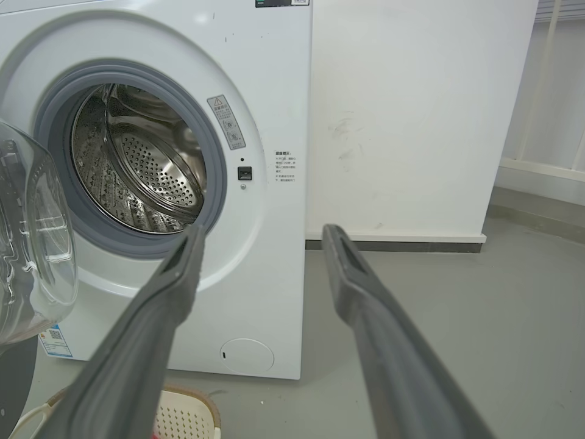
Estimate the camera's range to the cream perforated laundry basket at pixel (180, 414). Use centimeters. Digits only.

50.5

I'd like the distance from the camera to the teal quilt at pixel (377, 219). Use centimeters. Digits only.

not in frame

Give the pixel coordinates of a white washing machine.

(272, 91)

